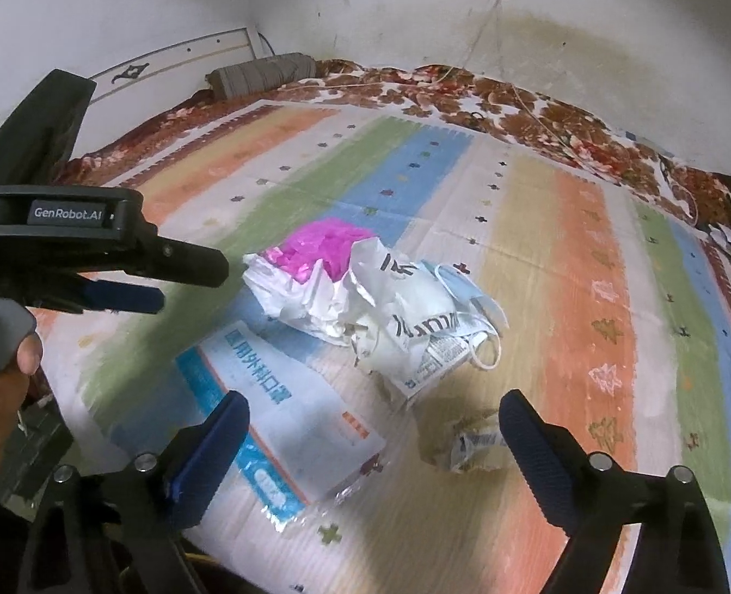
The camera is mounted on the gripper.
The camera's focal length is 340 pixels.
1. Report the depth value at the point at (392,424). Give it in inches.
~9.5 inches
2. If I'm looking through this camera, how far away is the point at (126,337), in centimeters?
~29.0 centimeters
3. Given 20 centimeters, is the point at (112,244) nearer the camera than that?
Yes
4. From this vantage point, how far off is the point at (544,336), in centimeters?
~30.7 centimeters
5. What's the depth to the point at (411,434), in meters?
~0.236 meters
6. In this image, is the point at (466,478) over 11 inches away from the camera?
No
